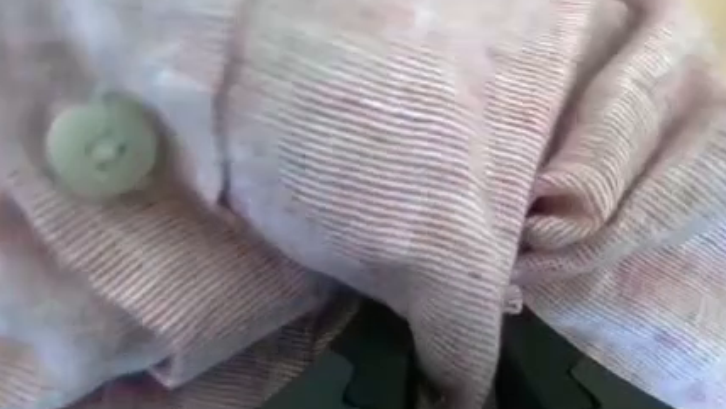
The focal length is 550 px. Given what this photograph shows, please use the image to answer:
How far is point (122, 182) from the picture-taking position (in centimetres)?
9.0

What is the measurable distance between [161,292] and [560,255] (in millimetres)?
69

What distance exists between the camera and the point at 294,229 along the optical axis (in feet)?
0.287

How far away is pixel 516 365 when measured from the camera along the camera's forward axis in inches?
2.81

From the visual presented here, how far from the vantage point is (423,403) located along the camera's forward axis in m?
0.083

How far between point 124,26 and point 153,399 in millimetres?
67

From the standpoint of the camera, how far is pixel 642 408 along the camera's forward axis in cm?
5.8

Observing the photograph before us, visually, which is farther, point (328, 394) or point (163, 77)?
point (163, 77)

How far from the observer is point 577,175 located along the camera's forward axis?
0.096m

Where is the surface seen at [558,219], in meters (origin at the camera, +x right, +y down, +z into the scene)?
(0.035, 0.003, 0.097)

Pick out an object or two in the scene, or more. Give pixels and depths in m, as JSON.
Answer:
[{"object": "pale button", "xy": [104, 143], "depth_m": 0.089}, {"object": "pink garment", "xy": [455, 345], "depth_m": 0.079}, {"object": "pink cloth", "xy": [355, 123], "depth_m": 0.083}]

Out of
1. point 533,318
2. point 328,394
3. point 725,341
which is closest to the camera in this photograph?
point 328,394

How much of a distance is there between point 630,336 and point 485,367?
45 mm

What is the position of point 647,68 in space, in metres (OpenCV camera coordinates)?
(0.055, -0.026, 0.104)

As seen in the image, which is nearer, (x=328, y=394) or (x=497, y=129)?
(x=328, y=394)

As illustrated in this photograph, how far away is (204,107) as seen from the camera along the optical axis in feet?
0.287

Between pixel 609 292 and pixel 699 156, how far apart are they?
3.1 centimetres

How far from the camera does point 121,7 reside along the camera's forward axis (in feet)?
0.288
